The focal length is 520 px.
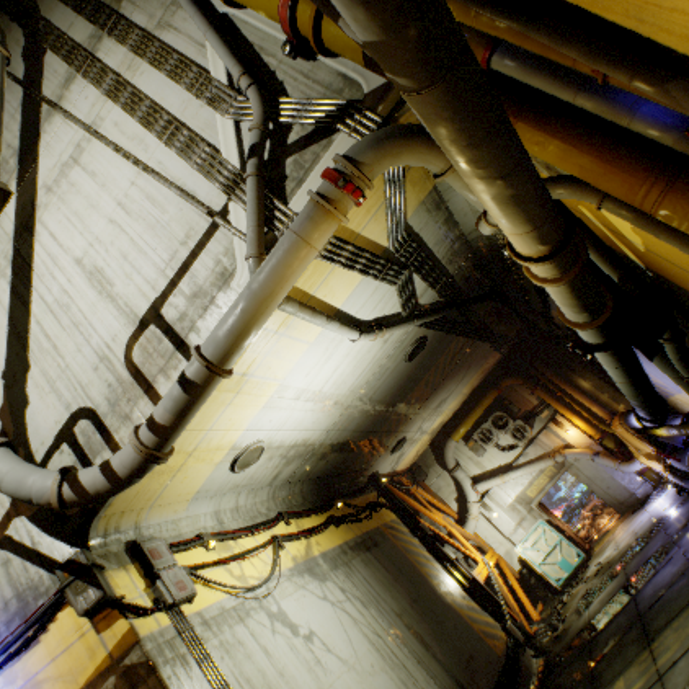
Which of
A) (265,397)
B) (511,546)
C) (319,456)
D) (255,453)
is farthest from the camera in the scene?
(511,546)

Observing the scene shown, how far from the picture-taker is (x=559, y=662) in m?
14.0

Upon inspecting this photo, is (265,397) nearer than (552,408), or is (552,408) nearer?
(265,397)

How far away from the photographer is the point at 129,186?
856 cm

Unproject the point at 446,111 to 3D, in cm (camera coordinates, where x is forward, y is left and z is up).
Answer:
(339, -66, 153)

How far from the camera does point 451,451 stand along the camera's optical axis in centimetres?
2314

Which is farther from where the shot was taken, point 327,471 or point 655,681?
point 327,471

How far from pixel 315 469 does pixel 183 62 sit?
406 inches

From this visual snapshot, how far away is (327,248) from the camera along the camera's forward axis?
7.57 metres

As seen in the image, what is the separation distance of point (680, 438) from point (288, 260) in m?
13.8

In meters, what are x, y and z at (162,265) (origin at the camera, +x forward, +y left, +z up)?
(7.99, 2.89, 1.26)

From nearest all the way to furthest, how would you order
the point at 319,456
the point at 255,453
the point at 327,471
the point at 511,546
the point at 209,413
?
the point at 209,413
the point at 255,453
the point at 319,456
the point at 327,471
the point at 511,546

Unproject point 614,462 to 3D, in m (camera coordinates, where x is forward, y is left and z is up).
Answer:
(20.32, -9.85, -4.28)

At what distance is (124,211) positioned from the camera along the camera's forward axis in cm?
851

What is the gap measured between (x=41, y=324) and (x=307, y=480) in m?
8.15

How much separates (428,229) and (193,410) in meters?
5.59

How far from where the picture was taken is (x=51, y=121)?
9.72 metres

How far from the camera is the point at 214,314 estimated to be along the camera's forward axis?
24.4ft

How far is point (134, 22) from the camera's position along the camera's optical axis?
918 cm

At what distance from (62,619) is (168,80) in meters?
8.57

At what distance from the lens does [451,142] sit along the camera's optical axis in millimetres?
3687

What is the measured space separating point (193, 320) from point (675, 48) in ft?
20.5

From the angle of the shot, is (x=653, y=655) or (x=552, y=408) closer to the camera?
(x=653, y=655)
